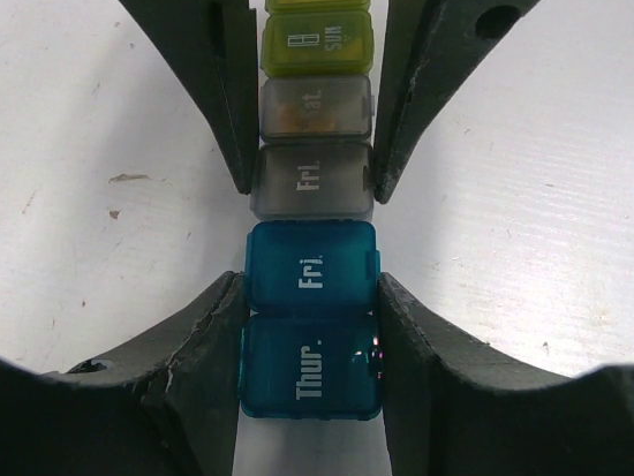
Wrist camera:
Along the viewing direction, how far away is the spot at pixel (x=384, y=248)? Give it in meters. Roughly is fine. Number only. 0.16
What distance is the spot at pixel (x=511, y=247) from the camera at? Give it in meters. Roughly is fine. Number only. 0.16
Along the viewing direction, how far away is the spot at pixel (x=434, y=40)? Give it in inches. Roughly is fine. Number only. 3
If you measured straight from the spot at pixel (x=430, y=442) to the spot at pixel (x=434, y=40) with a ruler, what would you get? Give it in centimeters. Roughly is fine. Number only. 7
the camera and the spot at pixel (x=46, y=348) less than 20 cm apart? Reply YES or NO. YES
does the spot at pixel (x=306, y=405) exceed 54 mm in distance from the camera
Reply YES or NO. YES
